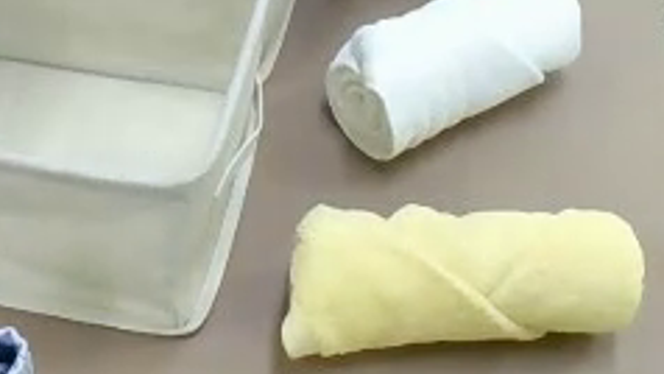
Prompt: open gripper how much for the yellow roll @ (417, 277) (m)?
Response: 0.073 m

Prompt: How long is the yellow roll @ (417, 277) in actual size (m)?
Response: 0.216 m

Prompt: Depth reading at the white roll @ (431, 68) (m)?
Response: 0.681 m

